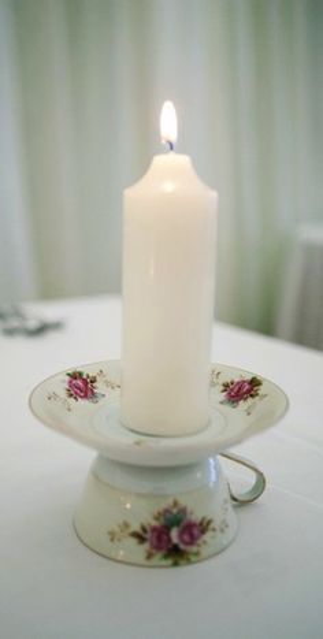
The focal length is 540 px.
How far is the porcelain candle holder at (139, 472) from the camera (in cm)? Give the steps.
Endpoints: (29, 406), (287, 406)
Actual size: about 15.6 cm
Apparent size = 287 - 29 = 258 px
Distance from the camera = focal length * actual size / apparent size = 540 * 15.6 / 258 = 32.7 cm
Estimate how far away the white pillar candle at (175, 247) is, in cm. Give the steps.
Endpoints: (169, 100), (164, 436)
Actual size: about 20.3 cm
Apparent size = sqrt((169 - 164)^2 + (436 - 100)^2) = 336 px
Distance from the camera = focal length * actual size / apparent size = 540 * 20.3 / 336 = 32.6 cm
